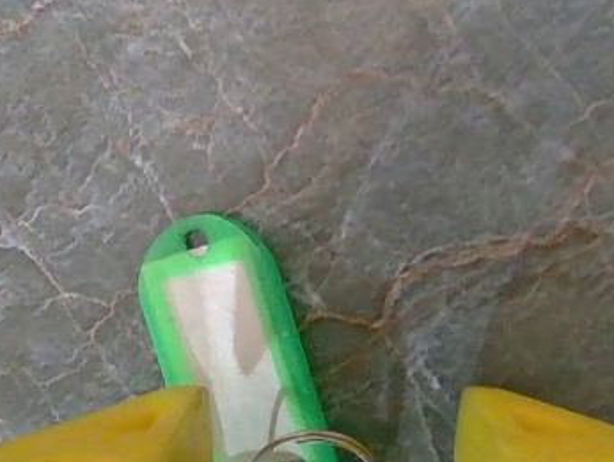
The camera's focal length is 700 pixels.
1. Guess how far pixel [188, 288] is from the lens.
Pixel [188, 288] lies at roughly 3.9 in from the camera.
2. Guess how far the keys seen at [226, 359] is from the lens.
The keys seen at [226, 359] lies at roughly 3.9 in from the camera.
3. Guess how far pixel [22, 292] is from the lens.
Pixel [22, 292] lies at roughly 4.4 in from the camera.
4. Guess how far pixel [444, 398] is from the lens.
Pixel [444, 398] lies at roughly 3.8 in from the camera.
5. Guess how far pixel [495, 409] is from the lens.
Pixel [495, 409] lies at roughly 3.3 in from the camera.
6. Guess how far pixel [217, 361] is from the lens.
Pixel [217, 361] lies at roughly 3.9 in from the camera.
